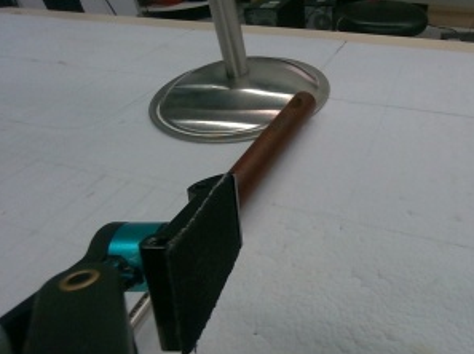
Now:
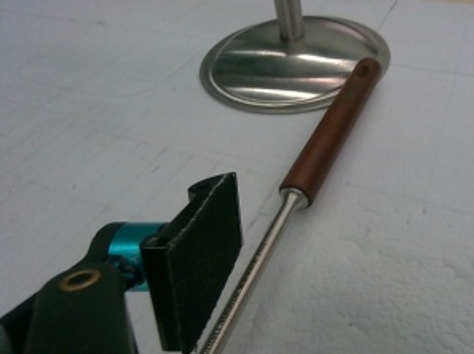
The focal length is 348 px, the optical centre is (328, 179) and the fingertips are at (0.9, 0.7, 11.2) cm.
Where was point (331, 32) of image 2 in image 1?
[275, 70]
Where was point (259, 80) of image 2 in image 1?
[202, 112]
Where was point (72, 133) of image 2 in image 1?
[13, 162]
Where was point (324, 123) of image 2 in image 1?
[253, 148]
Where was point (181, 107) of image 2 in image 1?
[126, 138]
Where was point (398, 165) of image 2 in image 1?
[323, 186]
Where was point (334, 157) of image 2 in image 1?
[260, 178]
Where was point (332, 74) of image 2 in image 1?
[272, 106]
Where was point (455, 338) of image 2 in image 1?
[353, 343]
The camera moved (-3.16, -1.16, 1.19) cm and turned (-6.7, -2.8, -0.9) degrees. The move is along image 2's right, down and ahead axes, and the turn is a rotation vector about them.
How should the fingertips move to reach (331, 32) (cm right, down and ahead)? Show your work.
Match in image 1: (275, 70)
Lens distortion: small
With the camera's turn undone = (275, 70) rotated by (6.7, 2.8, 0.9) degrees = (292, 24)
Disparity in x = 292 - 331 = -39 px
Pixels from centre = 292 - 328 = -36 px
Depth = (focal length · move right - pixels from centre · move ahead) / disparity = (348 · (-3.16) - (-36) · 1.19) / (-39) = (-1099.68 - (-42.84)) / (-39) = -1056.84 / (-39) = 27.1 cm
Right of the camera = (x - centre x) · depth / focal length = (331 - 328) · 27.1 / 348 = 0.2 cm
Down from the camera = (y - centre y) · depth / focal length = (32 - 179) · 27.1 / 348 = -11.4 cm
Offset = (right, down, depth) - fingertips = (0.2, -11.4, 27.1) - (0.9, 0.7, 11.2) = (-0.7, -12.1, 15.9) cm
Is that point where the fingertips would close? no
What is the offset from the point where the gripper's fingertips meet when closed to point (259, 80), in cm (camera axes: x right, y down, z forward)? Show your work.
Match in image 1: (202, 112)
Lens distortion: small
With the camera's turn undone = (202, 112) rotated by (6.7, 2.8, 0.9) degrees = (219, 68)
Disparity in x = 219 - 259 = -40 px
Pixels from centre = 219 - 328 = -109 px
Depth = (focal length · move right - pixels from centre · move ahead) / disparity = (348 · (-3.16) - (-109) · 1.19) / (-40) = (-1099.68 - (-129.71)) / (-40) = -969.97 / (-40) = 24.2 cm
Right of the camera = (x - centre x) · depth / focal length = (259 - 328) · 24.2 / 348 = -4.8 cm
Down from the camera = (y - centre y) · depth / focal length = (80 - 179) · 24.2 / 348 = -6.9 cm
Offset = (right, down, depth) - fingertips = (-4.8, -6.9, 24.2) - (0.9, 0.7, 11.2) = (-5.7, -7.6, 13.0) cm
Is that point where the fingertips would close? no
